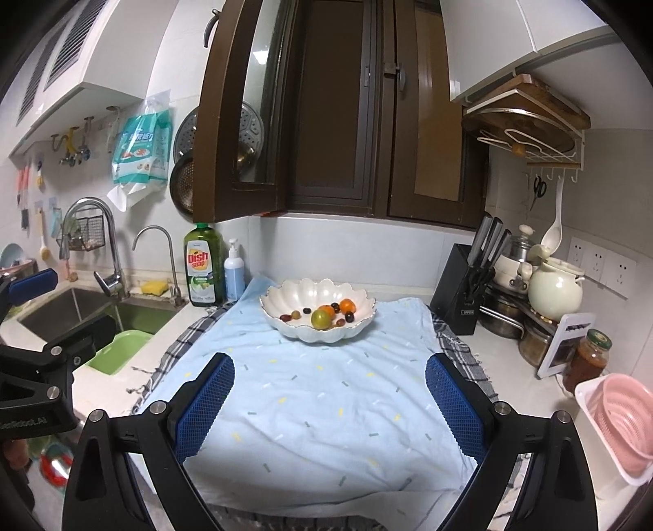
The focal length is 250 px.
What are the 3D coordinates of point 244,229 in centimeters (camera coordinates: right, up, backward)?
(-25.5, 15.4, -70.8)

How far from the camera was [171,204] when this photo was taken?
26.56 inches

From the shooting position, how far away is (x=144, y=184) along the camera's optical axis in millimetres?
581

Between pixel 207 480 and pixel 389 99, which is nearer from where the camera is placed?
pixel 207 480

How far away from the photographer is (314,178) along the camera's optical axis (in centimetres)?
80.5

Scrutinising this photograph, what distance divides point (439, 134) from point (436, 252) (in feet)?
1.30

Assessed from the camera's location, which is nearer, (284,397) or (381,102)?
(284,397)

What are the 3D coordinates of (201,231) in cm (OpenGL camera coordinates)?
(-35.1, 13.5, -61.6)

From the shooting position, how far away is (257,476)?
24.0 cm

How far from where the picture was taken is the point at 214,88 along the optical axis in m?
0.33

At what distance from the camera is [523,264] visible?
510mm

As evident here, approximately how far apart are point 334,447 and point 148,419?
1.018 feet

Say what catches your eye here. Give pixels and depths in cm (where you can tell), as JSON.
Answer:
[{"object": "white scalloped bowl", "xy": [318, 333], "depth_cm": 49.9}, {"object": "light blue towel", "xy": [327, 409], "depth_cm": 37.4}, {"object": "open window sash", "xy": [241, 123]}, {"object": "green tray", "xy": [118, 351], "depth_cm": 61.2}, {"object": "pink colander", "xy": [625, 425]}, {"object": "knife block", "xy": [465, 286], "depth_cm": 56.7}]

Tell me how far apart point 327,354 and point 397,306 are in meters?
0.31

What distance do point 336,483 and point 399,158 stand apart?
80.5cm

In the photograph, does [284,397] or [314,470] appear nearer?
[314,470]

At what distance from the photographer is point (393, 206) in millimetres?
749

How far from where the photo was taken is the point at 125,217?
0.68 meters
